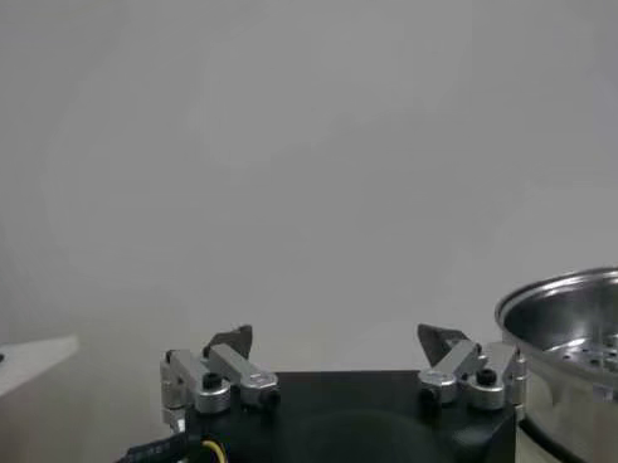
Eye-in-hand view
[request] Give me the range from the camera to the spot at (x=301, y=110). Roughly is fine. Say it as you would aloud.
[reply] Sixty-two centimetres.
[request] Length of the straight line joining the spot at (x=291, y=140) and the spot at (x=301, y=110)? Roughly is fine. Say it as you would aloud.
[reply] Five centimetres.
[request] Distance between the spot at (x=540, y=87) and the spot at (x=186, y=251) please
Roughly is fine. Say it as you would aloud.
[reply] Fifty-nine centimetres.
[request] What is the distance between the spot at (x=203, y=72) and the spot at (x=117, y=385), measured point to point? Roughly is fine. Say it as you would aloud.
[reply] Fifty-two centimetres.
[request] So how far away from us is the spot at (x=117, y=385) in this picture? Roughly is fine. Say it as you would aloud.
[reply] Sixty-seven centimetres.
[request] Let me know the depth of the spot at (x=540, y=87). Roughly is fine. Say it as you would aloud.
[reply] Sixty centimetres.
